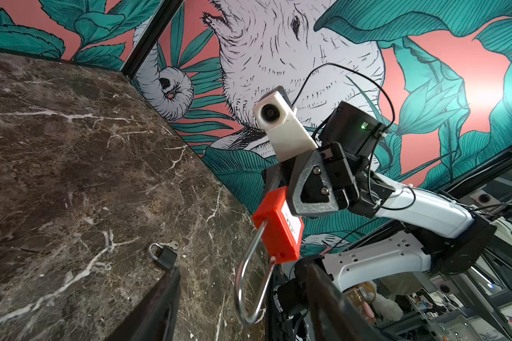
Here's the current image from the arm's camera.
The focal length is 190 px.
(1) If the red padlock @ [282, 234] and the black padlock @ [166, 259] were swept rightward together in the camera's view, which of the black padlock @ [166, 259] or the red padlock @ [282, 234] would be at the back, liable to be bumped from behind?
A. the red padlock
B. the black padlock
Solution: B.
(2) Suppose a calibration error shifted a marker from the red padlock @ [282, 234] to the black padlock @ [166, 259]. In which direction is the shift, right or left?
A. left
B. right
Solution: A.
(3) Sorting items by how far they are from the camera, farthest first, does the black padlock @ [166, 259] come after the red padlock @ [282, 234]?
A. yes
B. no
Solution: B.
